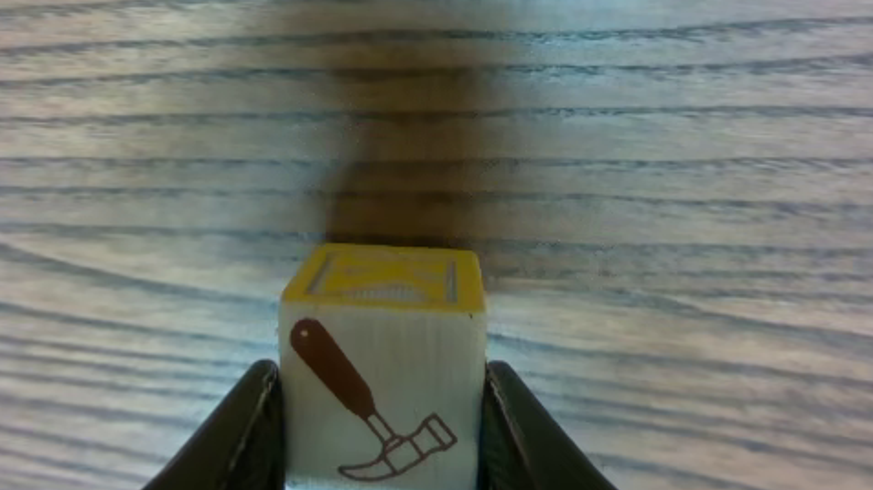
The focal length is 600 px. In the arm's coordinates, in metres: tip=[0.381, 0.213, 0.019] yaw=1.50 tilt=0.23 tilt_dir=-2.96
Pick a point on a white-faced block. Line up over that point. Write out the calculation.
White-faced block: pixel (381, 311)
Going straight down, the gripper lands at: (377, 396)
Error right in the image ≈ 0.001 m
Error up in the image ≈ 0.018 m
Image right, in the arm's axes = (cos(yaw), sin(yaw)) = (cos(1.50), sin(1.50)) = (0.071, 0.997)
Image up, in the arm's axes = (-sin(yaw), cos(yaw)) = (-0.997, 0.071)
Move = error right * image right + error up * image up = 0.001 * (0.071, 0.997) + 0.018 * (-0.997, 0.071) = (-0.018, 0.002) m
New position = tip + move = (0.381, 0.213) + (-0.018, 0.002) = (0.363, 0.215) m
Distance to move = sqrt((-0.018)^2 + 0.002^2) = 0.018 m
Lined up to begin with (within 0.02 m)? 0.018 < 0.02, so yes
